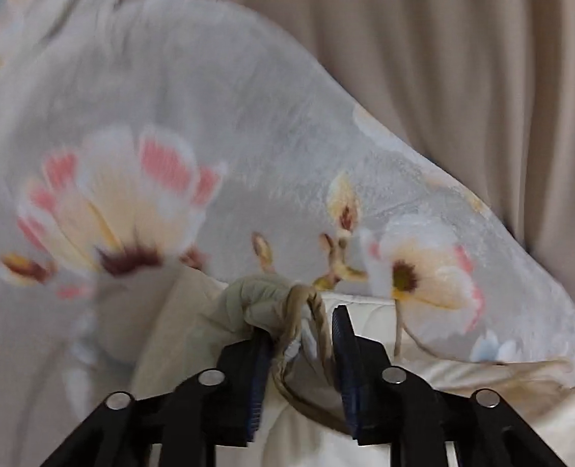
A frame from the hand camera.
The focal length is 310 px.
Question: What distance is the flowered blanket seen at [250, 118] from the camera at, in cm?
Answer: 32.5

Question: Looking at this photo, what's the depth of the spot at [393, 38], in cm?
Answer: 29.2

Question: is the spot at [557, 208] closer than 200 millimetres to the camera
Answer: no

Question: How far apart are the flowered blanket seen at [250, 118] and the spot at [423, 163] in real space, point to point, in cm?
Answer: 24.4

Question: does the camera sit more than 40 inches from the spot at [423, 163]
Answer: no

